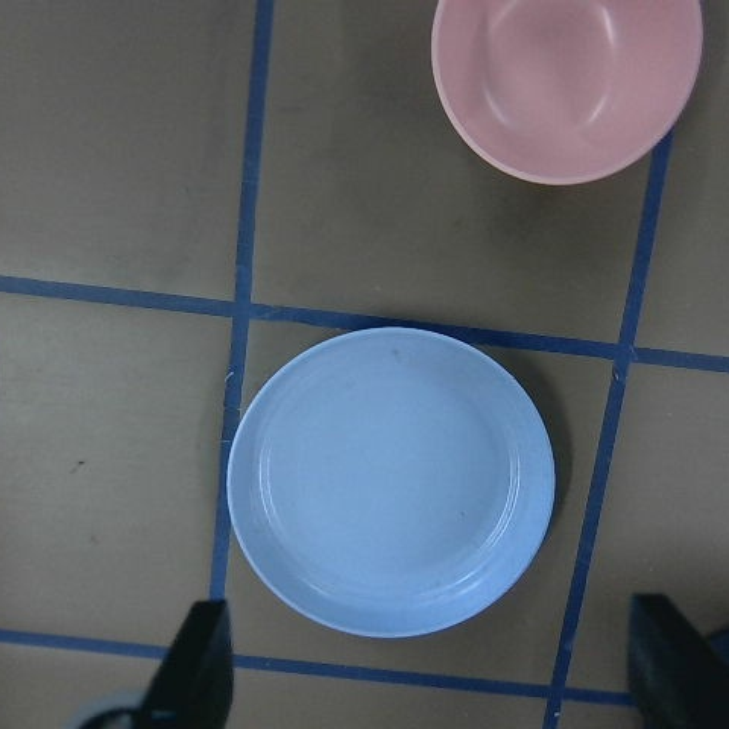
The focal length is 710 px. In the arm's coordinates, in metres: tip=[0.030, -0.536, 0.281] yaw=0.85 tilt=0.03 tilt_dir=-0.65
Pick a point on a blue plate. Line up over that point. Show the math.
Blue plate: at (392, 477)
Spot straight below the gripper: (393, 394)
Gap right in the image ≈ -0.001 m
Gap up in the image ≈ -0.056 m
Image right, in the arm's axes = (cos(yaw), sin(yaw)) = (cos(0.85), sin(0.85)) = (0.660, 0.751)
Image up, in the arm's axes = (-sin(yaw), cos(yaw)) = (-0.751, 0.660)
Move = gap right · image right + gap up · image up = -0.001 · (0.660, 0.751) + (-0.056) · (-0.751, 0.660) = (0.041, -0.038) m
Target = tip + move = (0.030, -0.536) + (0.041, -0.038) = (0.071, -0.574) m
Distance to move = √(0.041² + (-0.038)²) = 0.056 m
Lined up to begin with (within 0.02 m)? 0.056 ≥ 0.02, so no
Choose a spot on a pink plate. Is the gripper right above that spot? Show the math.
Pink plate: at (561, 90)
Spot straight below the gripper: (393, 394)
Gap right in the image ≈ 0.099 m
Gap up in the image ≈ 0.176 m
Image right, in the arm's axes = (cos(yaw), sin(yaw)) = (cos(0.85), sin(0.85)) = (0.660, 0.751)
Image up, in the arm's axes = (-sin(yaw), cos(yaw)) = (-0.751, 0.660)
Move = gap right · image right + gap up · image up = 0.099 · (0.660, 0.751) + 0.176 · (-0.751, 0.660) = (-0.067, 0.191) m
Target = tip + move = (0.030, -0.536) + (-0.067, 0.191) = (-0.037, -0.345) m
Distance to move = √((-0.067)² + 0.191²) = 0.202 m
Lined up (within 0.02 m)? 0.202 ≥ 0.02, so no
